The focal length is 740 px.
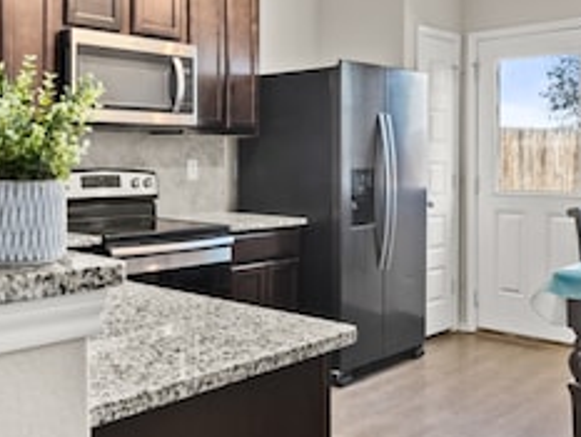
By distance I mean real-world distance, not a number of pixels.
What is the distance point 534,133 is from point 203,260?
2.68 metres

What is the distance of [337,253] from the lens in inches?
163

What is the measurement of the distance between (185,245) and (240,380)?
240 cm

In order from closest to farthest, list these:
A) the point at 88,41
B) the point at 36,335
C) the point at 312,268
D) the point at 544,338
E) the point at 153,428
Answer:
the point at 36,335 < the point at 153,428 < the point at 88,41 < the point at 312,268 < the point at 544,338

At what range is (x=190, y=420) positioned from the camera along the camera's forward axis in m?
1.04

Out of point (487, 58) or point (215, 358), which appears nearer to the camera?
point (215, 358)

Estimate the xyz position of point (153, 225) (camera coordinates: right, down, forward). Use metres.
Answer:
(-0.69, 0.03, 3.58)

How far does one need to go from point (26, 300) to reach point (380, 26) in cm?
453

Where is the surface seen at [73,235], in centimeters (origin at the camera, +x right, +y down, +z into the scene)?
(-95, 7, 310)

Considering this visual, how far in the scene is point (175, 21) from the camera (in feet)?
12.4

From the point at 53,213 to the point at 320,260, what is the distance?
3.43 m

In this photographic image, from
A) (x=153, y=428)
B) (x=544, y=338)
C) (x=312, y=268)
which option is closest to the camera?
(x=153, y=428)

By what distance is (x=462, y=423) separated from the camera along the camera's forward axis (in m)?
3.59

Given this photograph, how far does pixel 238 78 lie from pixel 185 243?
120 cm

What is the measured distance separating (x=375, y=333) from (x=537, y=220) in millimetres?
1504

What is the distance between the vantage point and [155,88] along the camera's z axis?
11.9ft

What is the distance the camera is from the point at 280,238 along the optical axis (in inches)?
163

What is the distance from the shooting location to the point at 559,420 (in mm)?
3666

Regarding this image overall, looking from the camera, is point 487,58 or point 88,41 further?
point 487,58

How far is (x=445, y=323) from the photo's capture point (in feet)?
17.5

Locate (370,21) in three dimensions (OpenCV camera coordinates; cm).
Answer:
(51, -133, 502)

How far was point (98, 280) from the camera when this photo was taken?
802 mm
